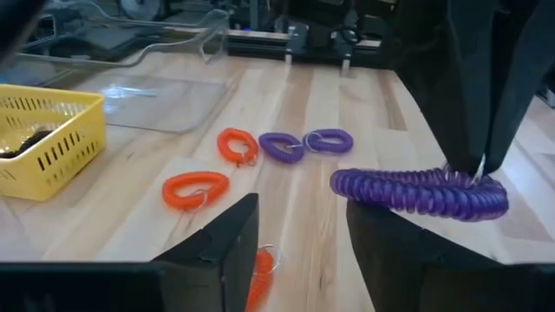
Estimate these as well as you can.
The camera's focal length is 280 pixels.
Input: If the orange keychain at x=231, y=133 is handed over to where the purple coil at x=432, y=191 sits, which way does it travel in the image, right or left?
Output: Right.
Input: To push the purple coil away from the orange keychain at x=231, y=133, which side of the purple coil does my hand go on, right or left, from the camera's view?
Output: Left.
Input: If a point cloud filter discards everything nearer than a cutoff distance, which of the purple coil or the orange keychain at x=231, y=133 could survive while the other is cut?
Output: The orange keychain.
